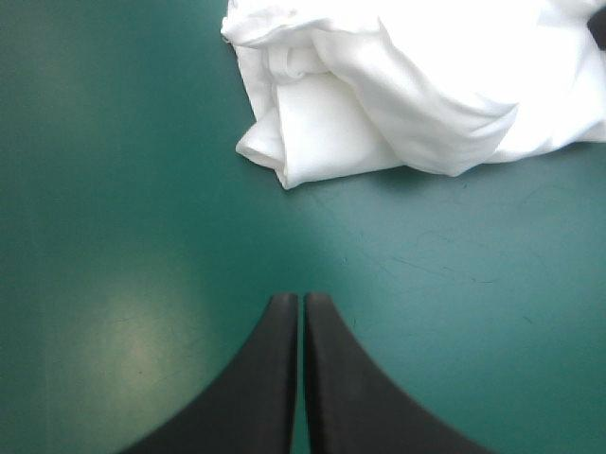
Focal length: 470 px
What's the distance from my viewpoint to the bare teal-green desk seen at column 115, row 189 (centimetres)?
33.2 centimeters.
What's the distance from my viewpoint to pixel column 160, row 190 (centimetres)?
33.0 centimeters.
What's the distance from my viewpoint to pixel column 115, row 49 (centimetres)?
34.0 centimeters.
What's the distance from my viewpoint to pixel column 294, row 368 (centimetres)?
10.2 centimeters.
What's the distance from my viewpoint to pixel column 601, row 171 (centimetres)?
31.8 centimeters.
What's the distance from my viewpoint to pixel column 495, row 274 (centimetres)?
31.6 centimeters.
